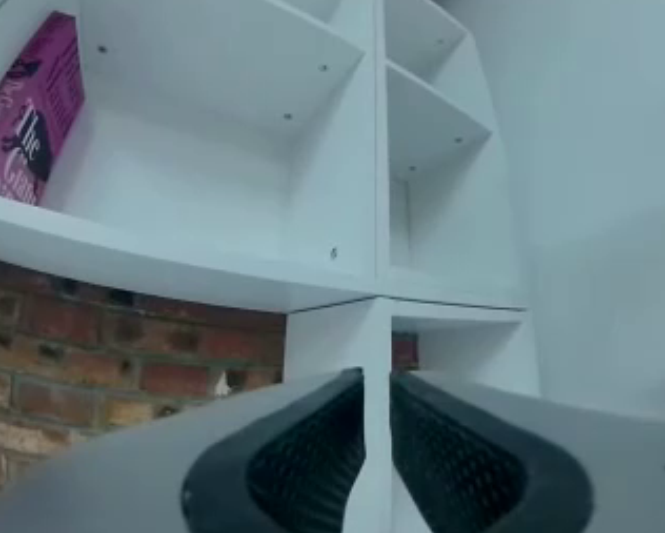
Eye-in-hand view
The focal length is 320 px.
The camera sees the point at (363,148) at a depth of 35.6 centimetres.
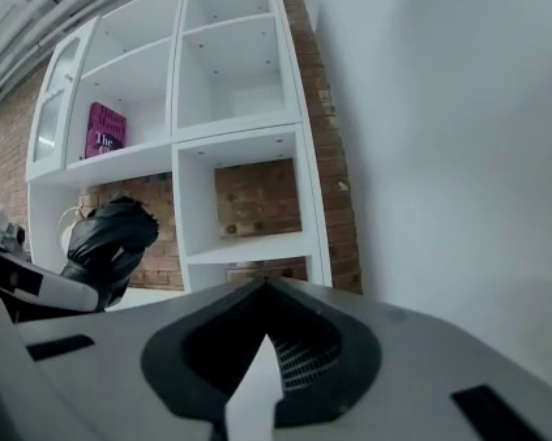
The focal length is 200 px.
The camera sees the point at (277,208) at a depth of 70.3 centimetres.
